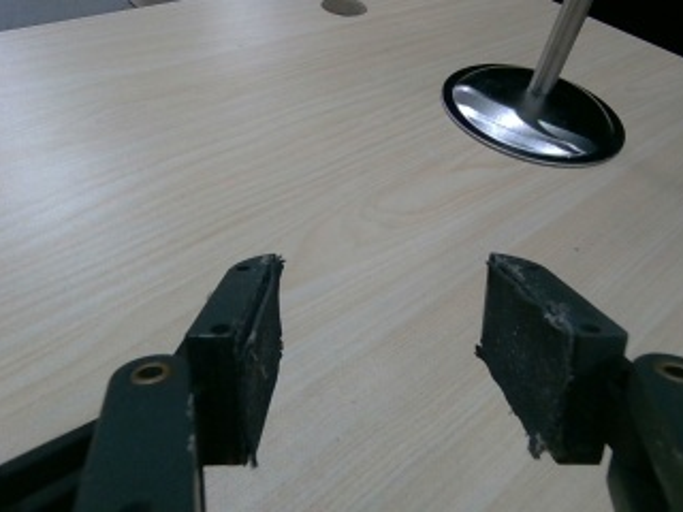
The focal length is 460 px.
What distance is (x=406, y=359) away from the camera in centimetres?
21.9

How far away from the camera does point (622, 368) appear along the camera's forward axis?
7.0cm

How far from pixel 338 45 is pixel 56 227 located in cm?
29.3

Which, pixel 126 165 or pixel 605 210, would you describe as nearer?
pixel 126 165

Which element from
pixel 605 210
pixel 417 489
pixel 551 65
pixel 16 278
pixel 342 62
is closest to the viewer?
pixel 417 489

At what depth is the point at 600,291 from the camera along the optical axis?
0.858ft

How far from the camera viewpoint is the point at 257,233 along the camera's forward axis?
0.858 ft

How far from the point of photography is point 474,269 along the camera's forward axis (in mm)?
262

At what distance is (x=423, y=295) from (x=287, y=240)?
8.1 cm

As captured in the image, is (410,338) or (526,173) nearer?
(410,338)

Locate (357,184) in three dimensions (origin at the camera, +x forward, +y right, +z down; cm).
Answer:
(29.9, 1.0, -4.6)

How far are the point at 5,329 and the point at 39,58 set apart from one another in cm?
25.1

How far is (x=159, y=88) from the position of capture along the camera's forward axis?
345mm

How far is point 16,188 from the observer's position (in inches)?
10.39

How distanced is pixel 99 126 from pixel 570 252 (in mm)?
314

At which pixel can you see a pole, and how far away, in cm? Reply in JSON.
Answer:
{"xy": [560, 50], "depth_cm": 33.8}

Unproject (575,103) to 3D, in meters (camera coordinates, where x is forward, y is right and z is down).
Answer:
(0.371, 0.189, -0.124)

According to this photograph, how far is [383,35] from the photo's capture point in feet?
1.479
